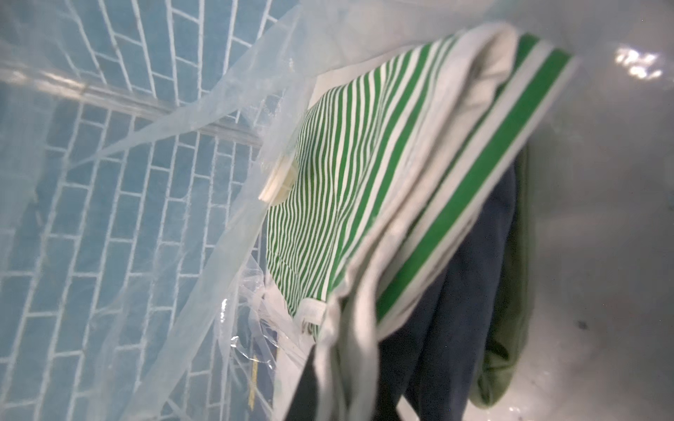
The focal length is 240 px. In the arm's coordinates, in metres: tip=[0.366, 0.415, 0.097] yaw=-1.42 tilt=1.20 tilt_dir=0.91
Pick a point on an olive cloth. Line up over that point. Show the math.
Olive cloth: pixel (507, 292)
Going straight down, the gripper lands at: (456, 335)
Gap right in the picture ≈ 0.030 m
Gap up in the picture ≈ 0.022 m
Picture right, in the arm's axes = (cos(yaw), sin(yaw)) = (cos(-1.42), sin(-1.42)) = (0.150, -0.989)
Picture up, in the arm's axes = (-sin(yaw), cos(yaw)) = (0.989, 0.150)
Move = gap right · picture right + gap up · picture up = 0.030 · (0.150, -0.989) + 0.022 · (0.989, 0.150) = (0.026, -0.026) m
Target = tip + move = (0.366, 0.415) + (0.026, -0.026) = (0.392, 0.389) m
Length of the move = √(0.026² + (-0.026)²) = 0.037 m
Lined up before moving (within 0.02 m)? 0.037 ≥ 0.02, so no
